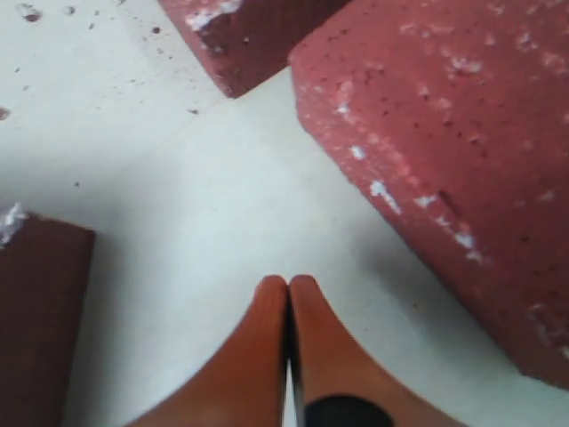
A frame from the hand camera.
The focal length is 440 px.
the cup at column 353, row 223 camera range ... Not in frame
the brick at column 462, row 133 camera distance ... 0.115 m
